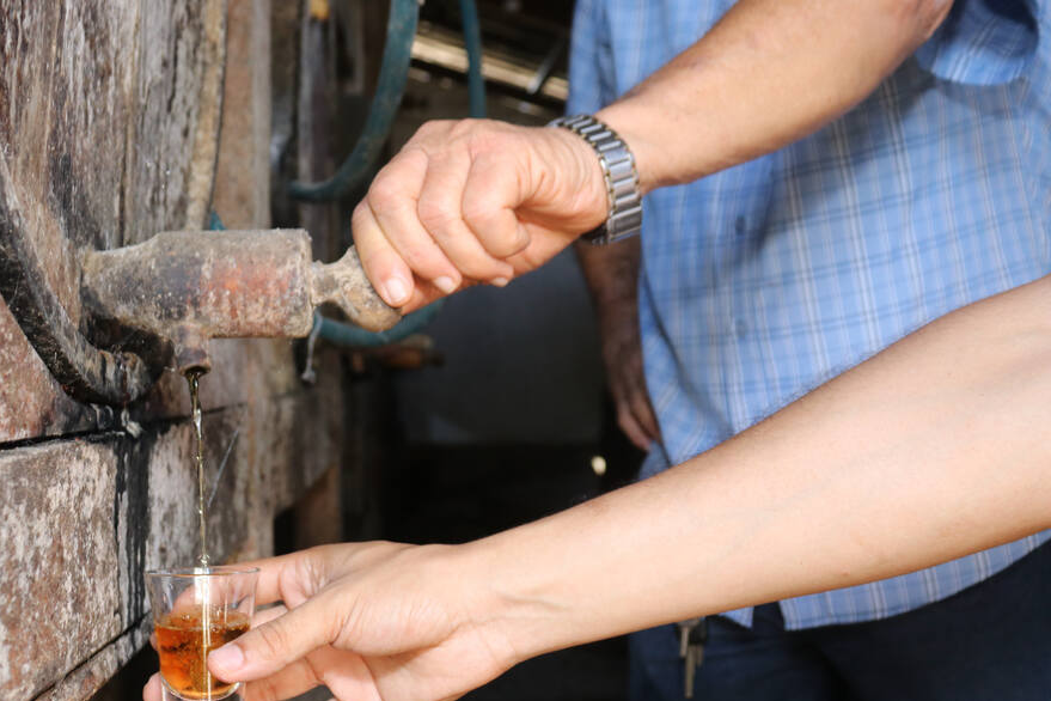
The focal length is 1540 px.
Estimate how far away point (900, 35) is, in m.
0.77
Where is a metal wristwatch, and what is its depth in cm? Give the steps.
Position in the image: (612, 177)
Endpoints: (588, 114), (628, 237)
Apparent span = sqrt((628 - 588)^2 + (237 - 114)^2) = 129 px
True span: about 6.4 cm
Distance from the camera = focal length * true span / apparent span = 1540 * 6.4 / 129 = 76.4 cm
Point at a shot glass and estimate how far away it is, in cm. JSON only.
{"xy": [196, 635], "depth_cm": 67.8}
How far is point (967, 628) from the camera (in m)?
0.86
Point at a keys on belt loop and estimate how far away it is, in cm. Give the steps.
Position in the image: (691, 650)
Endpoints: (689, 699), (692, 619)
Apparent span = sqrt((692 - 689)^2 + (699 - 619)^2) = 80 px
True span: about 4.8 cm
Distance from the camera = focal length * true span / apparent span = 1540 * 4.8 / 80 = 92.4 cm
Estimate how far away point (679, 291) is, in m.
0.97
